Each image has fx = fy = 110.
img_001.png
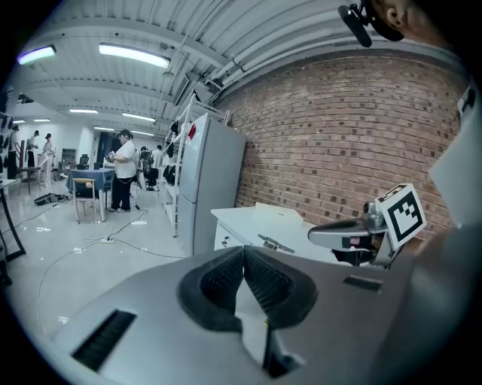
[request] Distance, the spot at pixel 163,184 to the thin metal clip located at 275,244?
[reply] 268.3 cm
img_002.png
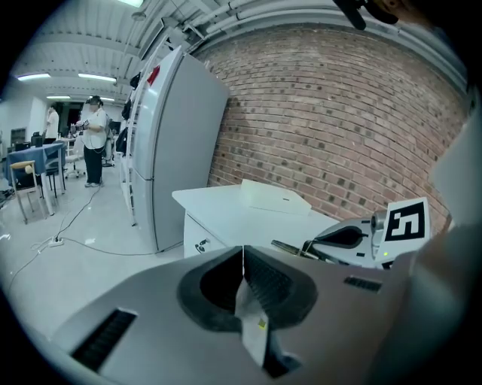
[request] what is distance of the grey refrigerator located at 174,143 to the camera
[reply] 63.5 cm
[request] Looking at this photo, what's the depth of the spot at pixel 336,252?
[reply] 13.6 cm
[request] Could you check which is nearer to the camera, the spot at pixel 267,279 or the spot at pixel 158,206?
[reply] The spot at pixel 267,279
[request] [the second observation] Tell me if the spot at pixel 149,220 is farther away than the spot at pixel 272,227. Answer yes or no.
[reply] Yes
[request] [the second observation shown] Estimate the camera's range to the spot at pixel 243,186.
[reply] 62.7 cm
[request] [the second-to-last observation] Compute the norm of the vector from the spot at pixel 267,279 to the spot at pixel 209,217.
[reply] 118.2 cm
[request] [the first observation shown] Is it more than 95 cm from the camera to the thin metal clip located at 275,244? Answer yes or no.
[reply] No
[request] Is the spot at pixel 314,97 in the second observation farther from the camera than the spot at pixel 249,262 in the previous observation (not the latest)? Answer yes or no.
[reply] Yes
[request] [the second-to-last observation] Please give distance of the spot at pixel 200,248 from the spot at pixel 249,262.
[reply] 132.0 cm
